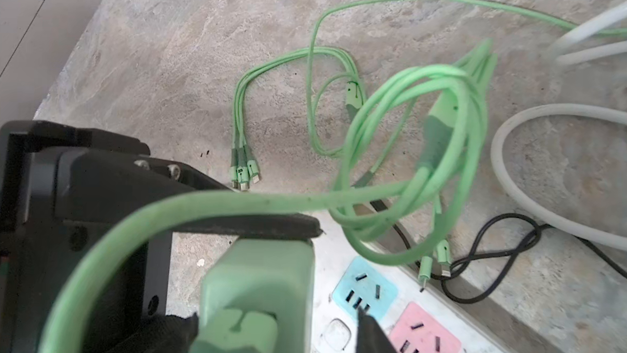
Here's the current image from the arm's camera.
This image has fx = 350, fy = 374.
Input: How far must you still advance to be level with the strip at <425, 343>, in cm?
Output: 7.3 cm
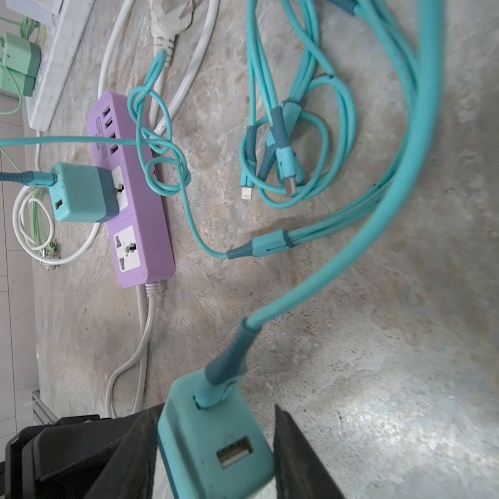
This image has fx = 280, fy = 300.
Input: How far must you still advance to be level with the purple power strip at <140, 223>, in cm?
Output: 16.7 cm
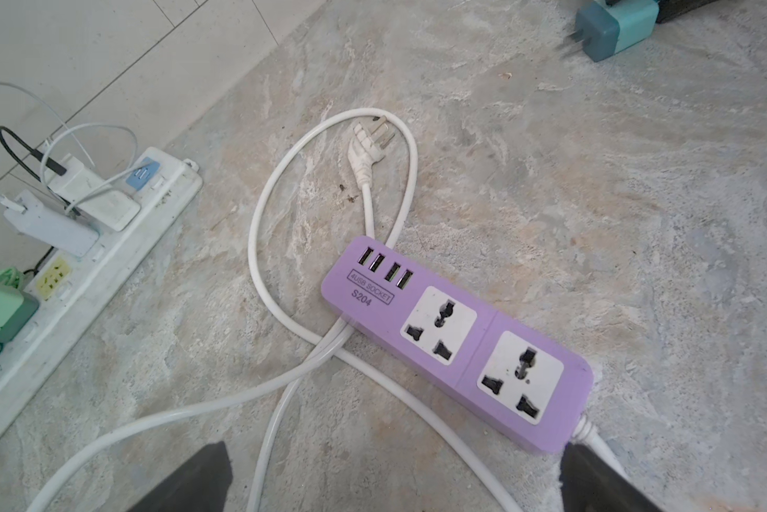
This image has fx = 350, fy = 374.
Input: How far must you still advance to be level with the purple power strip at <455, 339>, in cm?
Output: 9.5 cm
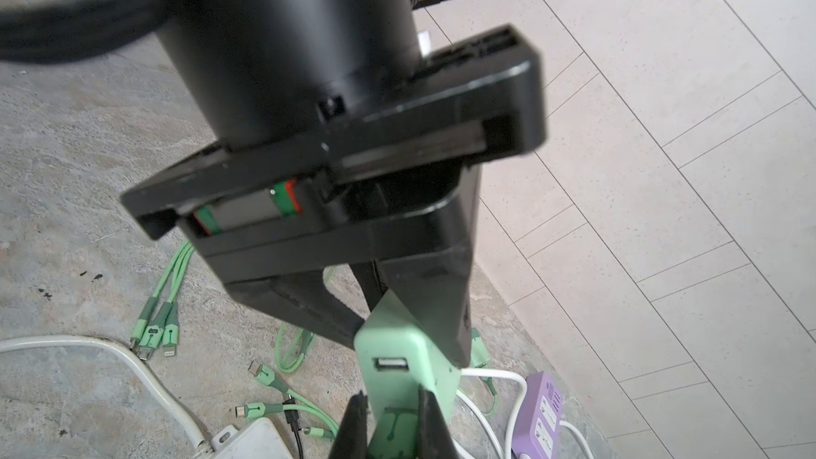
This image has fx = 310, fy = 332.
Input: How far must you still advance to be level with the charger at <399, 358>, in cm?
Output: 0.8 cm
